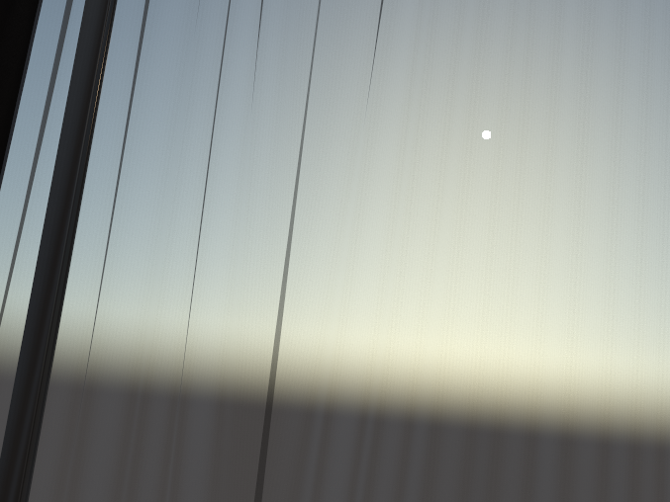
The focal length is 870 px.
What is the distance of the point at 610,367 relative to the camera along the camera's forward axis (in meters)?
1.83

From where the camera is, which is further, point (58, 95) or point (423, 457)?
point (58, 95)

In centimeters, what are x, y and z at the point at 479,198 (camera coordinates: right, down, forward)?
(32, -12, 194)

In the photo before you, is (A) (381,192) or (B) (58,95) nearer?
(A) (381,192)

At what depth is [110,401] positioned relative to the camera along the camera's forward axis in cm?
209

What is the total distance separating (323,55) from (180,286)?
66 centimetres

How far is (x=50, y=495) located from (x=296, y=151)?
101 centimetres

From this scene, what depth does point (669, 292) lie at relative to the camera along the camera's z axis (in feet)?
5.95

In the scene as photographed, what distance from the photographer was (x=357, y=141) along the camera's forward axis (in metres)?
2.11

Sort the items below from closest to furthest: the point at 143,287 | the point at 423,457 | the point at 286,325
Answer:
1. the point at 423,457
2. the point at 286,325
3. the point at 143,287

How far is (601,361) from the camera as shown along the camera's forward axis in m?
1.83

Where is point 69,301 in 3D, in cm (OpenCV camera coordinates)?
(-65, 13, 218)

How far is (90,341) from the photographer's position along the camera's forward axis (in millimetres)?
2183

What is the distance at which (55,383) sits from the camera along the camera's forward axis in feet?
7.05

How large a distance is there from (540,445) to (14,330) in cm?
129

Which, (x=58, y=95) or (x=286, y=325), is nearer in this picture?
(x=286, y=325)

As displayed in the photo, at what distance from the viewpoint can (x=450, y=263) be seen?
6.22 feet

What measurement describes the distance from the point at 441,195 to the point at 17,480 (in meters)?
1.21

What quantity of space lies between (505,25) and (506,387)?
33.6 inches

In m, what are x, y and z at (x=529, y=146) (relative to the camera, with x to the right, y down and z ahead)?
(0.44, -0.24, 1.94)

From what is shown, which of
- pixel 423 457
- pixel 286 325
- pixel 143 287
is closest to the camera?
pixel 423 457

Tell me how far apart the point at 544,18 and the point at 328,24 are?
53cm

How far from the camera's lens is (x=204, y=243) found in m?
2.06
